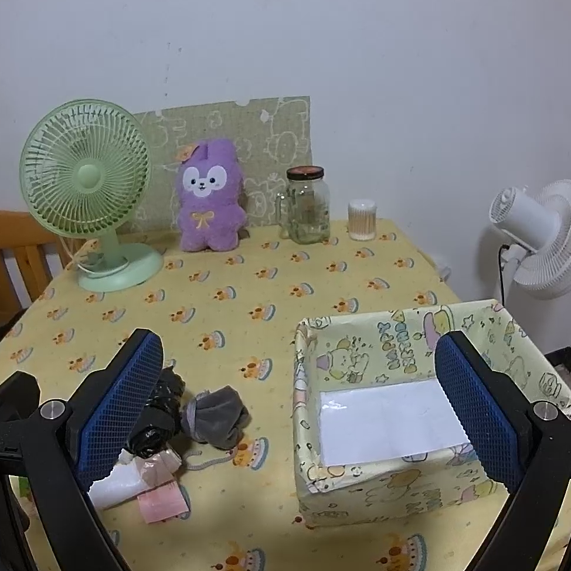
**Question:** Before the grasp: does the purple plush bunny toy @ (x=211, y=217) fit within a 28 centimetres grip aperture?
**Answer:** Yes.

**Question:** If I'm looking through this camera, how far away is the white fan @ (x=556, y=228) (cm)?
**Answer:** 64.7 centimetres.

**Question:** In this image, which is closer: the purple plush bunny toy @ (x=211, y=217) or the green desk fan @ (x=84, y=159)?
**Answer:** The green desk fan.

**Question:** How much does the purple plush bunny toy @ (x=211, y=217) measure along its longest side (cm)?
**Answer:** 22.2 centimetres.

